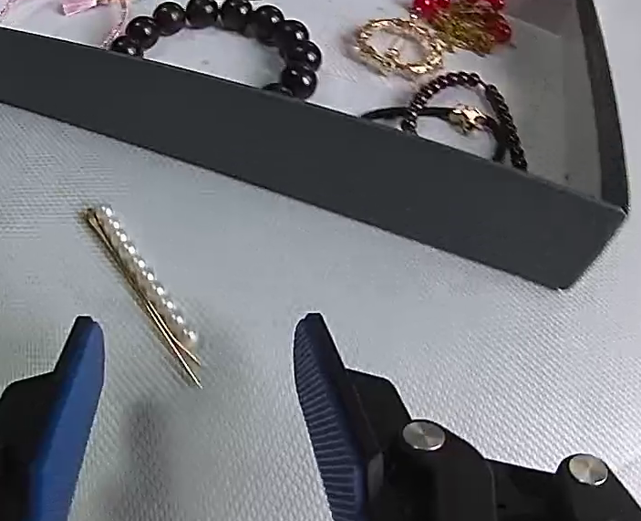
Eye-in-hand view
How far from the white floor at <293, 155> is pixel <452, 105> in cm?
9
Looking from the camera, how much further away is pixel <195, 66> than the white floor at <293, 155> in cm?
5
Now determine: pixel <583, 120> or pixel <268, 111>, which is farther from the camera?
pixel <583, 120>
Depth-wise, pixel <452, 105> or pixel <331, 238>: which comes first?
pixel <331, 238>
Let me know the depth of pixel <81, 499>. Give it in cm.
12
Quick sanity check: pixel <248, 353> more than 11 cm out from the camera? Answer yes or no.
yes
how far between pixel <248, 353> and pixel <331, 238>
Give it in cm.
5
